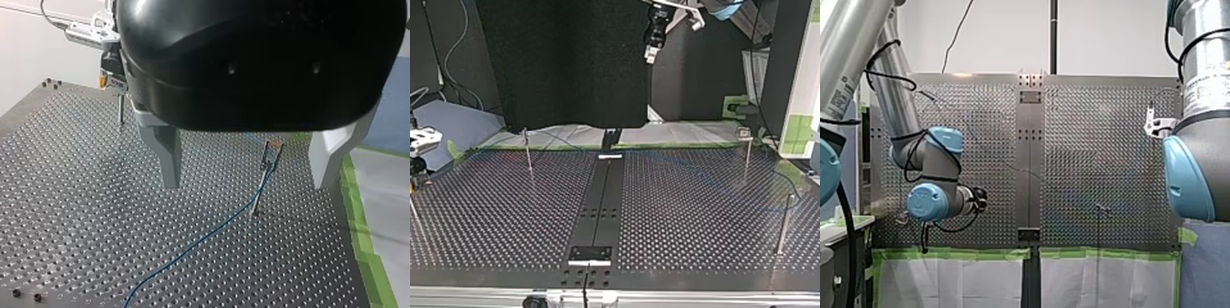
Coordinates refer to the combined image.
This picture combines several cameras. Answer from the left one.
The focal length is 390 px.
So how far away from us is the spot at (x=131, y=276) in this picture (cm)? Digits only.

59.8

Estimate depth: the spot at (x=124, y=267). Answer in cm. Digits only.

61.2

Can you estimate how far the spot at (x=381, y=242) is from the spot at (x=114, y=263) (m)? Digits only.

0.517

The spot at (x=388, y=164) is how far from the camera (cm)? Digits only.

103.7

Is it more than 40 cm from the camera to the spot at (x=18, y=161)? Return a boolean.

true

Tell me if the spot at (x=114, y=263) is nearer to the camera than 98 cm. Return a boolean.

true

